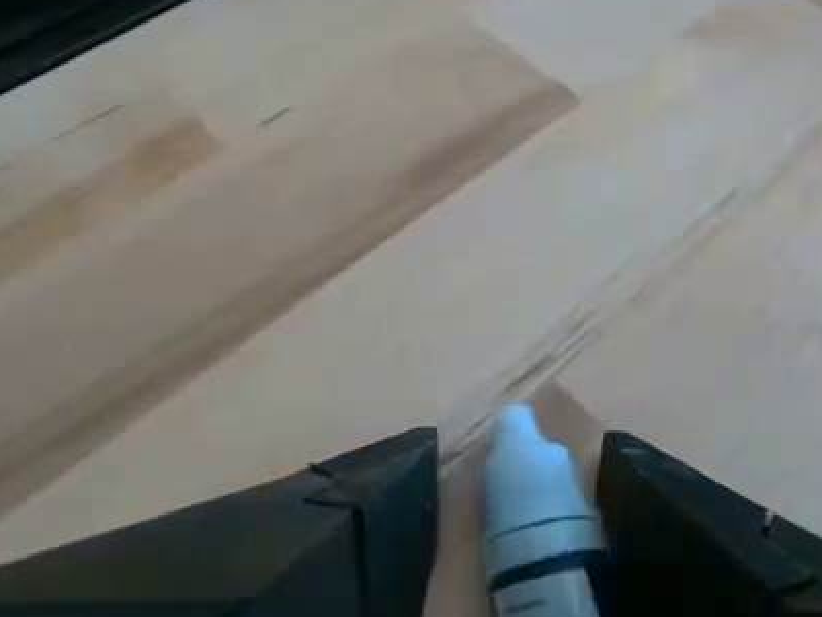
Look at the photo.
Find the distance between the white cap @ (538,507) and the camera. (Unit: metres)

0.085 meters

